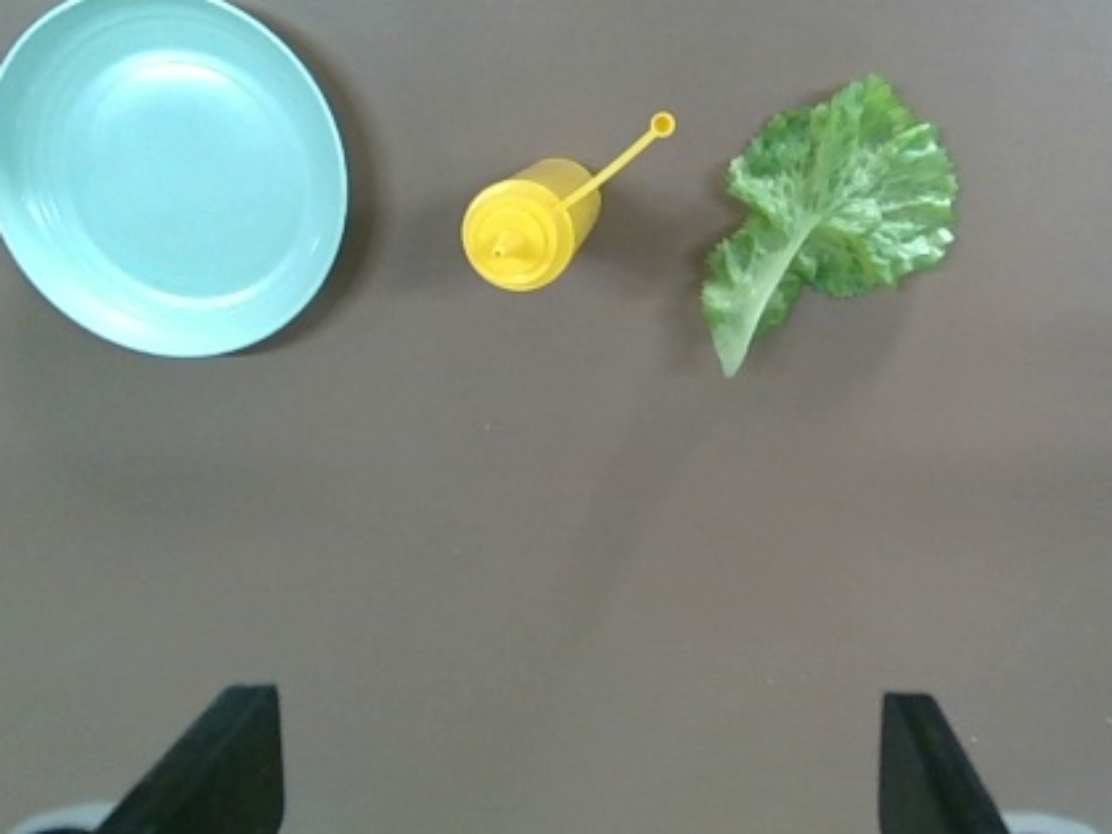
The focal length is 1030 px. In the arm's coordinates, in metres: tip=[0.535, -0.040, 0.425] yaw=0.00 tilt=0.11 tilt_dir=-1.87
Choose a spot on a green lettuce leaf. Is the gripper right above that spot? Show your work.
Green lettuce leaf: pixel (843, 181)
Spot straight below the gripper: (654, 286)
Error right in the image ≈ 0.103 m
Error up in the image ≈ 0.059 m
Image right, in the arm's axes = (cos(yaw), sin(yaw)) = (cos(0.00), sin(0.00)) = (1.000, 0.000)
Image up, in the arm's axes = (-sin(yaw), cos(yaw)) = (0.000, 1.000)
Move = error right * image right + error up * image up = 0.103 * (1.000, 0.000) + 0.059 * (0.000, 1.000) = (0.103, 0.059) m
Goal = tip + move = (0.535, -0.040) + (0.103, 0.059) = (0.638, 0.019) m
Length of the move = sqrt(0.103^2 + 0.059^2) = 0.119 m
Lined up (within 0.02 m)? 0.119 >= 0.02, so no
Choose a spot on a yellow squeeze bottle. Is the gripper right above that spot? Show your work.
Yellow squeeze bottle: pixel (530, 221)
Spot straight below the gripper: (654, 286)
Error right in the image ≈ -0.046 m
Error up in the image ≈ 0.052 m
Image right, in the arm's axes = (cos(yaw), sin(yaw)) = (cos(0.00), sin(0.00)) = (1.000, 0.000)
Image up, in the arm's axes = (-sin(yaw), cos(yaw)) = (0.000, 1.000)
Move = error right * image right + error up * image up = -0.046 * (1.000, 0.000) + 0.052 * (0.000, 1.000) = (-0.046, 0.052) m
Goal = tip + move = (0.535, -0.040) + (-0.046, 0.052) = (0.489, 0.012) m
Length of the move = sqrt((-0.046)^2 + 0.052^2) = 0.069 m
Lined up (within 0.02 m)? 0.069 >= 0.02, so no
